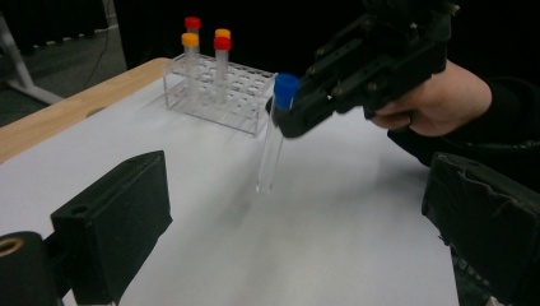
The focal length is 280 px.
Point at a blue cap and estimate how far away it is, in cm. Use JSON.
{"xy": [287, 82], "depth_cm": 18.9}
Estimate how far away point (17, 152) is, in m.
0.356
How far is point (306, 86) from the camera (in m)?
0.217
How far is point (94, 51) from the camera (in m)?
1.992
